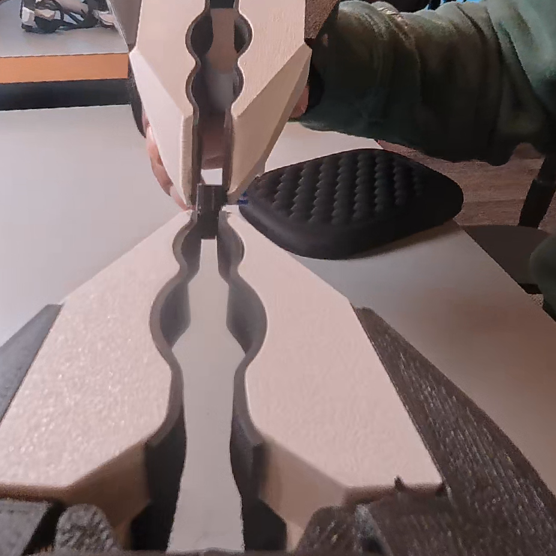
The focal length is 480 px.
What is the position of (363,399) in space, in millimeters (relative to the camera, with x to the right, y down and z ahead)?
(13, 19, 80)

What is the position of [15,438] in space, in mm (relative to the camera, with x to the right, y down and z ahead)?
(-38, 23, 66)

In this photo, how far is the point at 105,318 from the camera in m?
0.090

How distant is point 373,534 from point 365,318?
42mm

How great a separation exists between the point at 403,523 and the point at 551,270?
1.040ft

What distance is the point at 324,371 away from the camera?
84mm

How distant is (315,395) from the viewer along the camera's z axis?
8.0 cm

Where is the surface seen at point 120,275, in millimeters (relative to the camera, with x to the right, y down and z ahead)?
(-35, -1, 101)

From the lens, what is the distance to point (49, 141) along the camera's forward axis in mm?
519

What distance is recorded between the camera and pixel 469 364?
0.964 feet

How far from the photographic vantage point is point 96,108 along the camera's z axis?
613 mm

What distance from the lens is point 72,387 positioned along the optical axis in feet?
0.246

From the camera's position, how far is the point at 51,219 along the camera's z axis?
0.385 m

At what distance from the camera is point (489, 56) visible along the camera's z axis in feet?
1.175
